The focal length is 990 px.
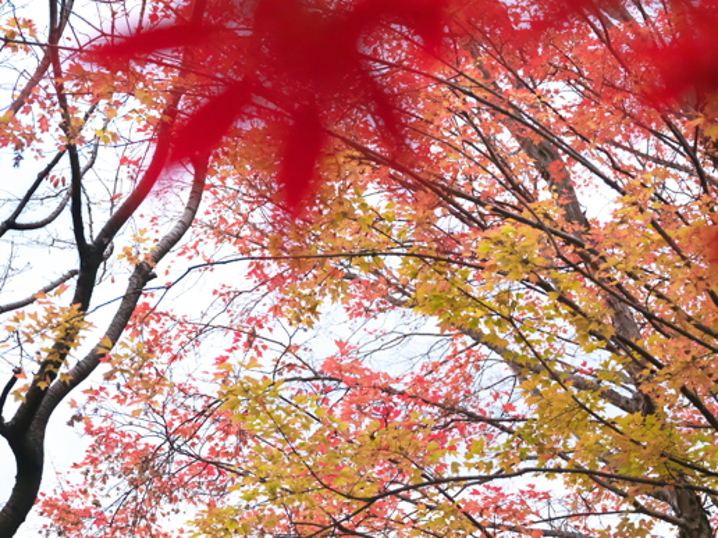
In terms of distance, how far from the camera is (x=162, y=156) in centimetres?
713

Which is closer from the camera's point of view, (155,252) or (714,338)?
(714,338)

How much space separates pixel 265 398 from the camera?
17.1 feet

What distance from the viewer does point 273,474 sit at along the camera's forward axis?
17.3 ft

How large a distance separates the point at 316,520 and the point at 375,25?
285 centimetres

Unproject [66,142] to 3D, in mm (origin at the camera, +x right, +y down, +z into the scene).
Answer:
(-2145, -925, 7204)

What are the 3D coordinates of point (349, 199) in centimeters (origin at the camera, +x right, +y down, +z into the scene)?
(-5, -35, 501)

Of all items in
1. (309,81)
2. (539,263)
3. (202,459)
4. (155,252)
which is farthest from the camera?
(155,252)

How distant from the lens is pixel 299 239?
17.3ft

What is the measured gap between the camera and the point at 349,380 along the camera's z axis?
6.78 m

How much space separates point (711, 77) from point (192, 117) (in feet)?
10.1

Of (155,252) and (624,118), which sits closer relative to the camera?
(624,118)

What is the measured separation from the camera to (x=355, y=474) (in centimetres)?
517

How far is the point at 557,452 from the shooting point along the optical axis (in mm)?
4881

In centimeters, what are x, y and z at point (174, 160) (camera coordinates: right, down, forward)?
(-134, -79, 717)

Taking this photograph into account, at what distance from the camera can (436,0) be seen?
544cm

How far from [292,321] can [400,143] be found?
1.27m

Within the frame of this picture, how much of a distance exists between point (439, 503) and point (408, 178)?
69.3 inches

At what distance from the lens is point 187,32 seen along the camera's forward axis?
5.54m

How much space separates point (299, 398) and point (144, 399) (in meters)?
1.46

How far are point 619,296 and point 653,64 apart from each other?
123 cm

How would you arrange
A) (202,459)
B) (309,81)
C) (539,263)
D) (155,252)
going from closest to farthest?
(539,263) → (309,81) → (202,459) → (155,252)
